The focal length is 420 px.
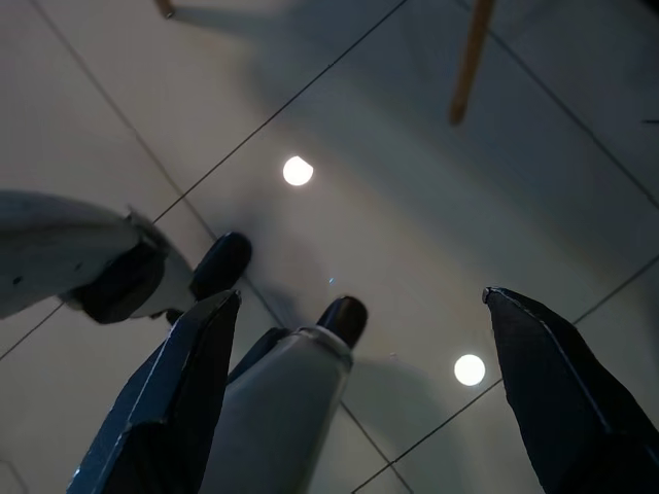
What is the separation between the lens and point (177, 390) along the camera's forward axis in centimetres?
7.1

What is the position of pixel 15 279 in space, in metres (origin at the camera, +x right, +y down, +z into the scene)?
(-0.203, 0.024, 0.267)

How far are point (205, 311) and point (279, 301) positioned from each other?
0.612 m

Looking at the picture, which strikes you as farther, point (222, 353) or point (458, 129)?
point (458, 129)

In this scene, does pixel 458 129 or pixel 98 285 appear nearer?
pixel 98 285

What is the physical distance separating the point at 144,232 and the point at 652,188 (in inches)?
30.02

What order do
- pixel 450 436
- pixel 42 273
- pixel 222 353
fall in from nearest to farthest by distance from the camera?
pixel 222 353, pixel 42 273, pixel 450 436

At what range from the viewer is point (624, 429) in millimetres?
65

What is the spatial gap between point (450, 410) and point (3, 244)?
2.010ft

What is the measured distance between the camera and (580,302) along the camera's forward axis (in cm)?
65.0

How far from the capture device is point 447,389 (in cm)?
65.0

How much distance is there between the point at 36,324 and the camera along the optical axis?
30.59 inches

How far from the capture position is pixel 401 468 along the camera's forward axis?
64.7 centimetres

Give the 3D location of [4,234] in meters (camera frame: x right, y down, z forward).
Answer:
(-0.196, -0.005, 0.249)

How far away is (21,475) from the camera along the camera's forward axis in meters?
0.770

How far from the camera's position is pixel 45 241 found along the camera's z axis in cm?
27.9

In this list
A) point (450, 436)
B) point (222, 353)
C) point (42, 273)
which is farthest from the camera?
point (450, 436)

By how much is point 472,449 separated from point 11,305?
2.055ft

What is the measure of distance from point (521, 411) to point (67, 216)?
12.64 inches

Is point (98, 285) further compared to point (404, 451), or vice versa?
point (404, 451)

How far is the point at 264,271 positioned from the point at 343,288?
13.9 cm

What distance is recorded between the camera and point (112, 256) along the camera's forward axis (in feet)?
1.177

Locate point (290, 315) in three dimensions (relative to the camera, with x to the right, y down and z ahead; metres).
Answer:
(-0.064, 0.123, 0.694)
